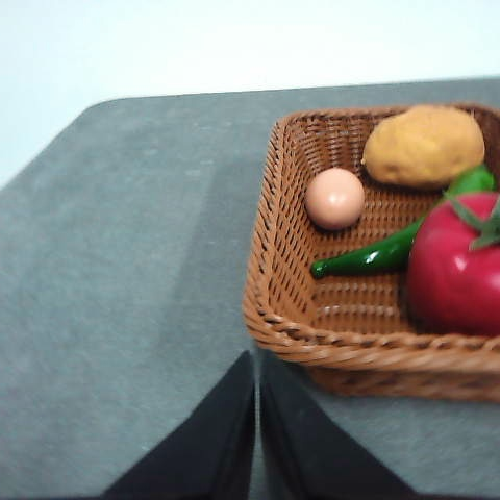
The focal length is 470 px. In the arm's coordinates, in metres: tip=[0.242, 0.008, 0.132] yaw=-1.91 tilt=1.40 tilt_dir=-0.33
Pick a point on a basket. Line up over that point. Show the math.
Basket: pixel (392, 365)
Where the gripper would land: below the image
Gap right in the image ≈ 0.052 m
Gap up in the image ≈ 0.052 m
Image right, in the arm's axes = (cos(yaw), sin(yaw)) = (cos(-1.91), sin(-1.91)) = (-0.333, -0.943)
Image up, in the arm's axes = (-sin(yaw), cos(yaw)) = (0.943, -0.333)
Move = gap right × image right + gap up × image up = 0.052 × (-0.333, -0.943) + 0.052 × (0.943, -0.333) = (0.032, -0.066) m
Target = tip + move = (0.242, 0.008) + (0.032, -0.066) = (0.274, -0.058) m
Length of the move = √(0.032² + (-0.066)²) = 0.073 m
Lined up before moving (within 0.02 m)? 0.073 ≥ 0.02, so no
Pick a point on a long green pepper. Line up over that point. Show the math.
Long green pepper: pixel (388, 254)
Where the gripper would land: below the image
Gap right in the image ≈ 0.079 m
Gap up in the image ≈ 0.167 m
Image right, in the arm's axes = (cos(yaw), sin(yaw)) = (cos(-1.91), sin(-1.91)) = (-0.333, -0.943)
Image up, in the arm's axes = (-sin(yaw), cos(yaw)) = (0.943, -0.333)
Move = gap right × image right + gap up × image up = 0.079 × (-0.333, -0.943) + 0.167 × (0.943, -0.333) = (0.131, -0.130) m
Target = tip + move = (0.242, 0.008) + (0.131, -0.130) = (0.373, -0.122) m
Length of the move = √(0.131² + (-0.130)²) = 0.185 m
Lined up before moving (within 0.02 m)? 0.185 ≥ 0.02, so no
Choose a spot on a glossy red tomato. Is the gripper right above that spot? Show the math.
Glossy red tomato: pixel (496, 289)
Where the gripper would land: below the image
Gap right in the image ≈ 0.103 m
Gap up in the image ≈ 0.081 m
Image right, in the arm's axes = (cos(yaw), sin(yaw)) = (cos(-1.91), sin(-1.91)) = (-0.333, -0.943)
Image up, in the arm's axes = (-sin(yaw), cos(yaw)) = (0.943, -0.333)
Move = gap right × image right + gap up × image up = 0.103 × (-0.333, -0.943) + 0.081 × (0.943, -0.333) = (0.042, -0.124) m
Target = tip + move = (0.242, 0.008) + (0.042, -0.124) = (0.284, -0.116) m
Length of the move = √(0.042² + (-0.124)²) = 0.131 m
Lined up (within 0.02 m)? 0.131 ≥ 0.02, so no
